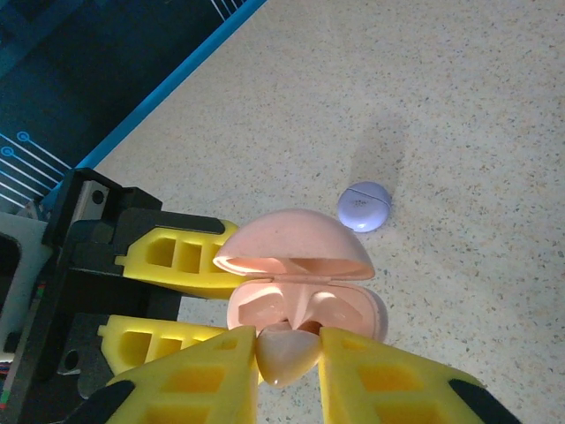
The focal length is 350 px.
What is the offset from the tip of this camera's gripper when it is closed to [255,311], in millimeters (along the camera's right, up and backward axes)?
(-10, 5, -15)

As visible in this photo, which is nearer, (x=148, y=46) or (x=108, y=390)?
(x=108, y=390)

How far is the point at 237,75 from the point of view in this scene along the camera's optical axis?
0.563 metres

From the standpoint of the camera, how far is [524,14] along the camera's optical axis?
1.217 feet

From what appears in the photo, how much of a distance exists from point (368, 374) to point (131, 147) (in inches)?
24.09

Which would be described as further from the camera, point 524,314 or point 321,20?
point 321,20

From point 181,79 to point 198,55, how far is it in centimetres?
6.9

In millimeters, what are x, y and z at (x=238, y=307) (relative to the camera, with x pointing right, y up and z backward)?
(-14, -29, -109)

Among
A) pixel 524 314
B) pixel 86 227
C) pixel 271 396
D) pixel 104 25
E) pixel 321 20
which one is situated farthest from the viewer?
pixel 104 25

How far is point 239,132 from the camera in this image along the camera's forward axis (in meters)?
0.483

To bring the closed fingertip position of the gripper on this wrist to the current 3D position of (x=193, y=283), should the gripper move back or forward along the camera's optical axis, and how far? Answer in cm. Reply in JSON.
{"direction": "forward", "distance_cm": 2.6}

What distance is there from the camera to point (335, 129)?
0.405 m

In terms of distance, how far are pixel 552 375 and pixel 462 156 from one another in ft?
0.610

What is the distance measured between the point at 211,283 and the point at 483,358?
0.698 feet

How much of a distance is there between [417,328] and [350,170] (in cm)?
17.1

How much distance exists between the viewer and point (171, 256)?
0.424 feet

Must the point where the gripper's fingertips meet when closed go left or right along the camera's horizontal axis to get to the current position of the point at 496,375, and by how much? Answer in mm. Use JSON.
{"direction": "right", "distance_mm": 140}

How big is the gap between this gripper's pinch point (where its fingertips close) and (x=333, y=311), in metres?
0.015

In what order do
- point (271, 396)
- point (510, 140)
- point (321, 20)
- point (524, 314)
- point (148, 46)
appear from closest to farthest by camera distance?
point (524, 314) < point (271, 396) < point (510, 140) < point (321, 20) < point (148, 46)

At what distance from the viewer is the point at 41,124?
2.000 feet

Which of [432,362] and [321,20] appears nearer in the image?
[432,362]

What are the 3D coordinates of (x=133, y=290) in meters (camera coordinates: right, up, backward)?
(-0.064, -0.032, -0.146)

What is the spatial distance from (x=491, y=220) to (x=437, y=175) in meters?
0.064

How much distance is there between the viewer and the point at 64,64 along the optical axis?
587 mm

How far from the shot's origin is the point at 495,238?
270mm

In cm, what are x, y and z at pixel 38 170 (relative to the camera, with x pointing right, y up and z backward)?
(-45.9, 8.5, -63.9)

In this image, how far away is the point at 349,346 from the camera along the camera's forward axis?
7.9 centimetres
